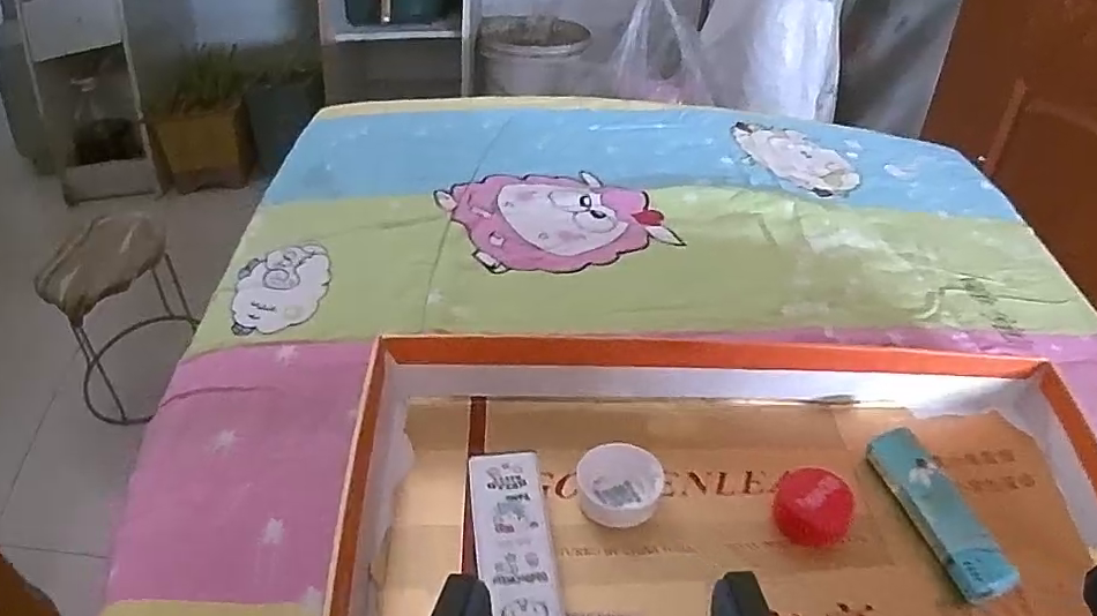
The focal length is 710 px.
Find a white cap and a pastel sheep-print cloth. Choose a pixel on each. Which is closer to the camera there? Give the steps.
White cap: pixel (616, 480), depth ~ 24.7 cm
Pastel sheep-print cloth: pixel (532, 215), depth ~ 38.3 cm
Compare the depths: 24.7 < 38.3
Answer: white cap
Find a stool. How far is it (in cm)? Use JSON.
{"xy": [109, 250], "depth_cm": 92.7}
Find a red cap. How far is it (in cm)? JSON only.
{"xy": [815, 506], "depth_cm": 24.1}
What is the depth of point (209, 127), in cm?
142.3
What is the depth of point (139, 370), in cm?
112.6
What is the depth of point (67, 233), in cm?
139.8
